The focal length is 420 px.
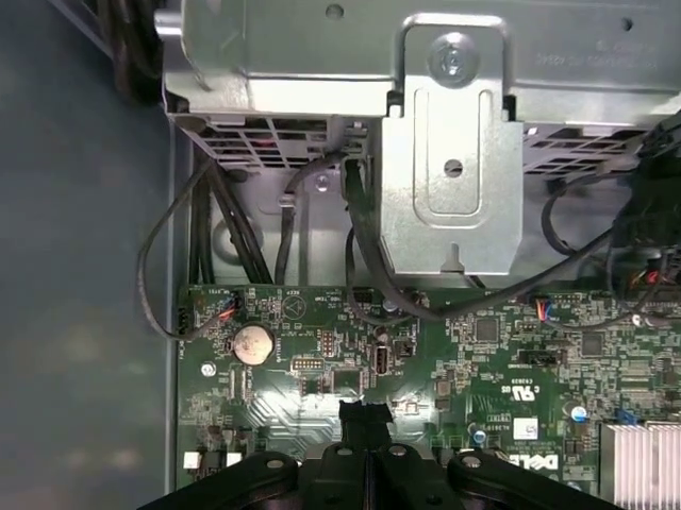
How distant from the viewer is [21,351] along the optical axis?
112 mm

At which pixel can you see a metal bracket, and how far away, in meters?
(452, 159), 0.143 meters

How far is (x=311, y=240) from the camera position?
0.781ft

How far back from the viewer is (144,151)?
0.18m

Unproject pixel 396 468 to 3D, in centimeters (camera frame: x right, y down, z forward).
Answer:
(1.4, 5.1, 10.2)

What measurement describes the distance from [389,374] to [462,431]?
0.166 ft

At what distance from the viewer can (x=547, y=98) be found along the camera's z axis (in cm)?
14.6

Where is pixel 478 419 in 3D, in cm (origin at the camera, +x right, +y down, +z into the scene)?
(7.5, 8.6, 22.6)

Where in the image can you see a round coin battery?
[253, 340]

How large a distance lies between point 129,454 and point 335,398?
9.9 cm

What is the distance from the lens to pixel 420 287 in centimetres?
22.6

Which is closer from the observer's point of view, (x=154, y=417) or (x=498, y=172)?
(x=498, y=172)

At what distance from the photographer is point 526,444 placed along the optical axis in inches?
8.93

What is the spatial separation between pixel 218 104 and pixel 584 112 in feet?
0.42

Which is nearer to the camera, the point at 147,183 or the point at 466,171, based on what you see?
the point at 466,171

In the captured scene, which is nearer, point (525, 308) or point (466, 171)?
point (466, 171)

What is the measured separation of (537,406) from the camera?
22.7 centimetres

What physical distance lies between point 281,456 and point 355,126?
0.365 feet

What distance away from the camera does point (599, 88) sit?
0.479ft
